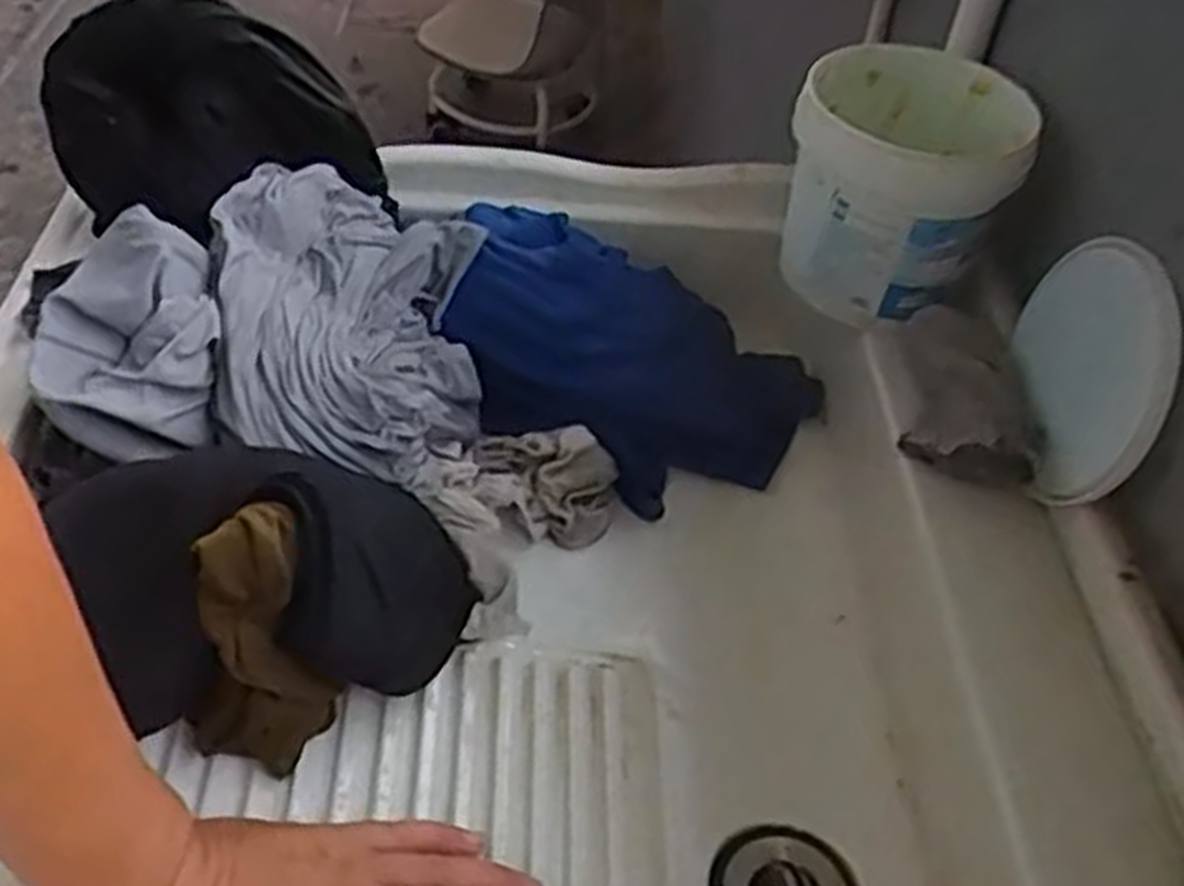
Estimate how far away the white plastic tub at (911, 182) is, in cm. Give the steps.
Opposite edges: (902, 44), (902, 320)
Actual size ≈ 15.7 cm
Apparent size = 320 - 44 = 276 px
Focal length ≈ 1130 px
Distance from the camera = focal length · actual size / apparent size = 1130 · 15.7 / 276 = 64.3 cm
